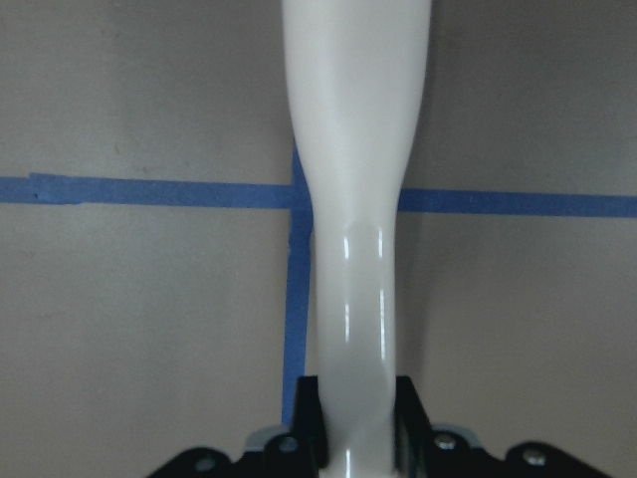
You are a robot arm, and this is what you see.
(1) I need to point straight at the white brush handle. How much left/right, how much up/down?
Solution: 3mm left, 112mm up
